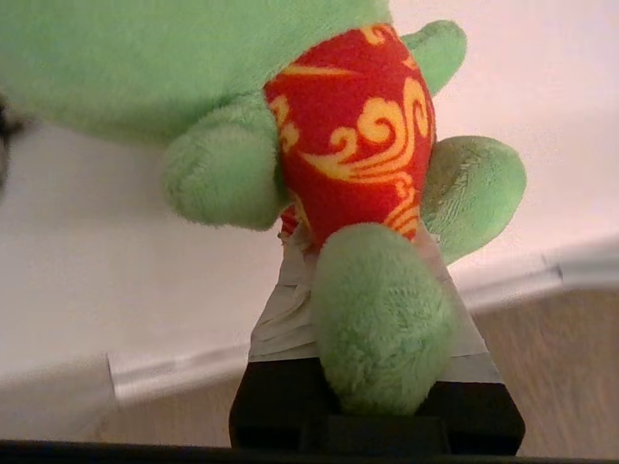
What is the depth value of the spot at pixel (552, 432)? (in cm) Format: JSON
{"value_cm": 80.0}
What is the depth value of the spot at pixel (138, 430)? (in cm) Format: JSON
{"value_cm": 64.7}
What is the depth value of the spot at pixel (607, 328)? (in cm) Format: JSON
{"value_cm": 87.4}
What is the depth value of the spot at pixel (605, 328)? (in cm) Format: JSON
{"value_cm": 87.3}
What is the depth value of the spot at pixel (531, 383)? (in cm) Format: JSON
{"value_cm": 81.0}
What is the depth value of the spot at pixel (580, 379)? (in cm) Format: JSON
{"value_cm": 83.6}
